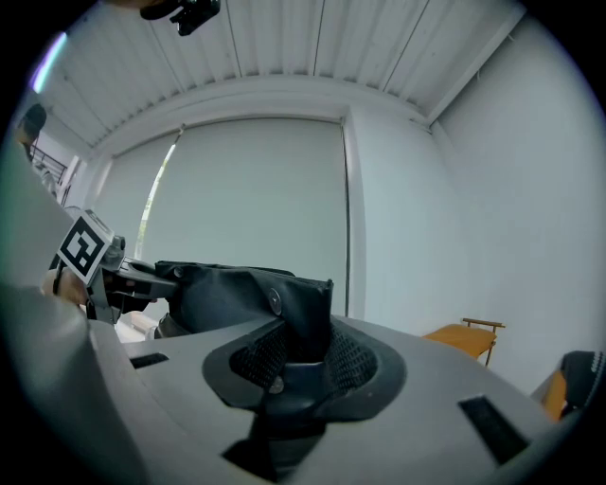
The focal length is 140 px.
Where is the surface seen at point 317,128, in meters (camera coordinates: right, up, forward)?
(0.129, 1.119, 1.174)

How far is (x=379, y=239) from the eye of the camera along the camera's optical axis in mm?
773

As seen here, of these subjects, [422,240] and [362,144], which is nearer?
[422,240]

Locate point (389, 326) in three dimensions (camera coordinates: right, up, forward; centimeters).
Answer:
(49.4, -48.4, 69.0)

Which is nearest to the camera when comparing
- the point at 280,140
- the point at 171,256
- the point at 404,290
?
the point at 404,290

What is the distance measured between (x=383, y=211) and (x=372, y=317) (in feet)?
2.05

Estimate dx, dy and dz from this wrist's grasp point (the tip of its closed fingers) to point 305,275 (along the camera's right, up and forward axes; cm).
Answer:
(1.3, -16.3, 83.7)

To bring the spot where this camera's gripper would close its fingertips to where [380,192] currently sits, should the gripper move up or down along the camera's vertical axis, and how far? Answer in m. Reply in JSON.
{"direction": "up", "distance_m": 0.377}

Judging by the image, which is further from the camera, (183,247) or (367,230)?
(183,247)

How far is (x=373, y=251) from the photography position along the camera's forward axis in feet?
2.48

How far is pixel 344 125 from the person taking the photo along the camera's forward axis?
3.816 ft

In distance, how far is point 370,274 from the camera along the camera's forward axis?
733 mm

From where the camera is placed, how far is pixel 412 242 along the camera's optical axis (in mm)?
790

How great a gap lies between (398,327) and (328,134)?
5.389 feet

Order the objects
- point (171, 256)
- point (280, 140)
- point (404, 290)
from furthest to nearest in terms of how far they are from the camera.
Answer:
point (280, 140)
point (171, 256)
point (404, 290)

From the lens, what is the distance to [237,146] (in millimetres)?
1079

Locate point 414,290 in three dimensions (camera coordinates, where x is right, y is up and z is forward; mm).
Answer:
(683, -295, 738)

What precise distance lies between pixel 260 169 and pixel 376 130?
40.79 inches

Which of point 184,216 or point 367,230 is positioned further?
point 184,216

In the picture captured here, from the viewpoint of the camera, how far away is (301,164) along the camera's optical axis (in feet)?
3.56

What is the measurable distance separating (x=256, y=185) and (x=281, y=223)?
373mm

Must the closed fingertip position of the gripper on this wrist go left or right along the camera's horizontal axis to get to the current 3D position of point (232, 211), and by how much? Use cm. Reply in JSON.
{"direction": "left", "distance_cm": 52.5}

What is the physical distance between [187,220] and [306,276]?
1.02 meters

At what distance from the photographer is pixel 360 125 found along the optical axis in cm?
94.6

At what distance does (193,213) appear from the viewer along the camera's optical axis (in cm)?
95.6

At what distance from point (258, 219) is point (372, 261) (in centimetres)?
79.6

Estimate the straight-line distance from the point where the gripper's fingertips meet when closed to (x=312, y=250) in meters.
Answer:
0.87
